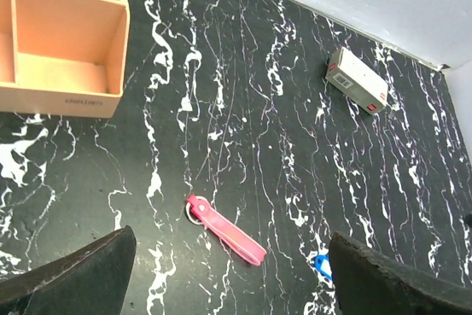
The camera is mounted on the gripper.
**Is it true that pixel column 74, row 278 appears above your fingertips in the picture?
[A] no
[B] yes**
A

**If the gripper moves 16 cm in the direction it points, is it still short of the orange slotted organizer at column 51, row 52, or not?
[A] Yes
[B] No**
A

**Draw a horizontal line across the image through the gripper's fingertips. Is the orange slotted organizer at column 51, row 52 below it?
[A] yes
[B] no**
B

